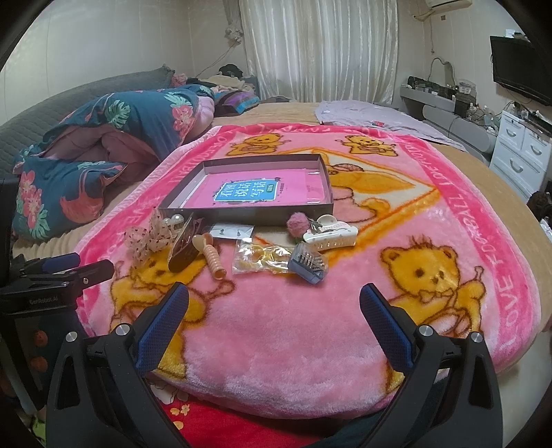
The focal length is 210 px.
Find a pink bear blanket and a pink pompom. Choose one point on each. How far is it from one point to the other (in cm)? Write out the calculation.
Pink bear blanket: pixel (267, 344), depth ≈ 19.3 cm
Pink pompom: pixel (297, 223), depth ≈ 28.7 cm
Offset across the image ≈ 13.1 cm
Depth offset = 28.7 - 19.3 = 9.4 cm
Total distance = sqrt(offset across the image^2 + depth offset^2) = sqrt(13.1^2 + 9.4^2) = 16.1 cm
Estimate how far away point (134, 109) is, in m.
0.467
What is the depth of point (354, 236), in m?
0.269
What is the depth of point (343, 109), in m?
1.197
